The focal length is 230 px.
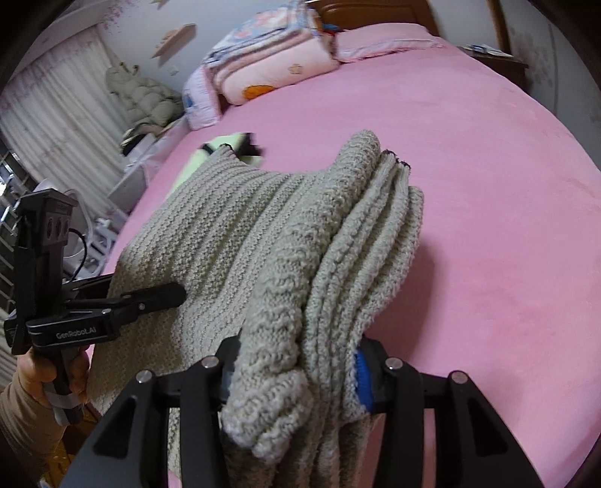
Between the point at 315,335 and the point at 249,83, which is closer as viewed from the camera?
the point at 315,335

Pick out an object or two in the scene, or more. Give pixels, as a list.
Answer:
- sweater (263, 240)

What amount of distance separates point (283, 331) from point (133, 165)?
177.8 centimetres

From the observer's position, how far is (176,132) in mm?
1176

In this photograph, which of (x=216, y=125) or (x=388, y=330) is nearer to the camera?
(x=388, y=330)

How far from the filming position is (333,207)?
0.11m

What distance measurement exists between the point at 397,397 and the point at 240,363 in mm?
53

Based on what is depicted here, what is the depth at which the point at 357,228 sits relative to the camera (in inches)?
4.30

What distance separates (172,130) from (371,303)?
5.281 feet

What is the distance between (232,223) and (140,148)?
168.1cm

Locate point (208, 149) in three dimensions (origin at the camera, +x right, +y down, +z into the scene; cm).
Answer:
(-25.6, -30.1, 54.5)

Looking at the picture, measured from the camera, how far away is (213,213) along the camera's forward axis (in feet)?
0.65

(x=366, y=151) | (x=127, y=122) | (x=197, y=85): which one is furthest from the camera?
(x=127, y=122)

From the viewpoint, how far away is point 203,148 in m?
0.56

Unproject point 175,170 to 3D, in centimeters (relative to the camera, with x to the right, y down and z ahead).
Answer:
(-57.0, -40.1, 87.3)

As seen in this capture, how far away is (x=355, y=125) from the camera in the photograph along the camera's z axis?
45.3cm

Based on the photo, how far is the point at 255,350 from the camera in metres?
0.07

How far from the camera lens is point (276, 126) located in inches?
24.58
